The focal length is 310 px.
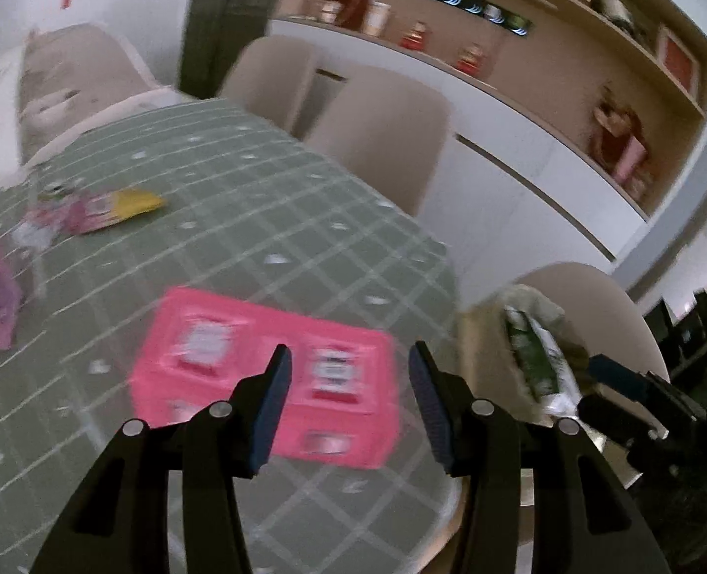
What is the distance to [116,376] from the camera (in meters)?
0.171

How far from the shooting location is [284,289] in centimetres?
27.6

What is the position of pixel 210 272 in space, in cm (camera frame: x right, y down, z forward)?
(-13.3, -1.3, 26.0)

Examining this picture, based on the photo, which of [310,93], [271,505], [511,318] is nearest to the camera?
[271,505]

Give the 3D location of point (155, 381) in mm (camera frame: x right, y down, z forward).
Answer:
(-121, 59, 152)

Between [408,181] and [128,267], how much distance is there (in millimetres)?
757

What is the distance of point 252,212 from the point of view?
0.326 meters

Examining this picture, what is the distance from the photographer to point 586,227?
2.513ft

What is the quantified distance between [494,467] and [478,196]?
102.8 centimetres

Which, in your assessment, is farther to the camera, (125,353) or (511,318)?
(511,318)

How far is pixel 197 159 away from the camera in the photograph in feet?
1.188

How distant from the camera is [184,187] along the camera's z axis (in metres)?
0.318

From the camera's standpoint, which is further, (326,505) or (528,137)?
(528,137)

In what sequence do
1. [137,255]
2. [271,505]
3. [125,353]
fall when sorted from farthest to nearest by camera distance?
[137,255] > [125,353] > [271,505]

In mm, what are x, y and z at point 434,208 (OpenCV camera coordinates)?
(294, -283, 1046)

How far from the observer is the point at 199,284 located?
248 mm

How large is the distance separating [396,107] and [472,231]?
509 millimetres

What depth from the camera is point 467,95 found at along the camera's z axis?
2.526ft

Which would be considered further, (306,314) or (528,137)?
(528,137)

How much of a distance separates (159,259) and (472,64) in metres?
1.195

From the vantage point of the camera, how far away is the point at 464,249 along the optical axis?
1.068 meters

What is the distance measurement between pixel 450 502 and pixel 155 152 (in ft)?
1.793

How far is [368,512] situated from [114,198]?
375 mm
